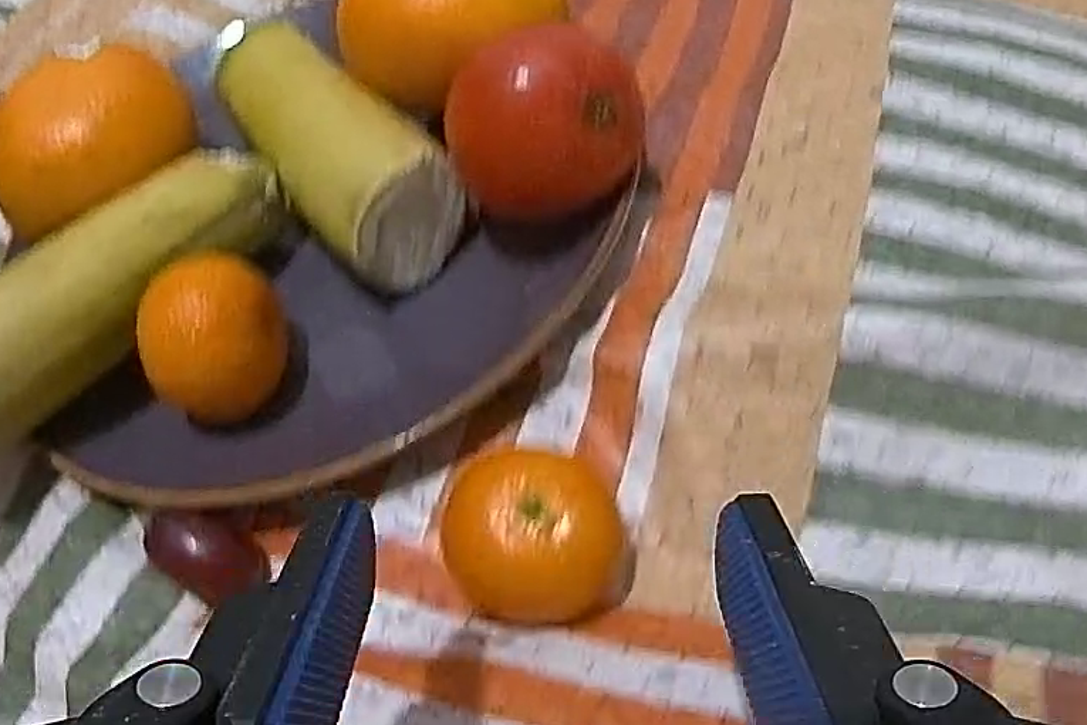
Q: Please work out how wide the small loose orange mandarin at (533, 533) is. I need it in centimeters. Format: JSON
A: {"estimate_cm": 3.5}
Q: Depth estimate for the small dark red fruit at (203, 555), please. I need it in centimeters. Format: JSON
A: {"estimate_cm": 16.8}
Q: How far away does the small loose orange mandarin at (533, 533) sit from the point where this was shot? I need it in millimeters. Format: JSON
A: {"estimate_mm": 153}
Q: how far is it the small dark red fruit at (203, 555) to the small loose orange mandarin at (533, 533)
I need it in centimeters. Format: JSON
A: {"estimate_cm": 7.1}
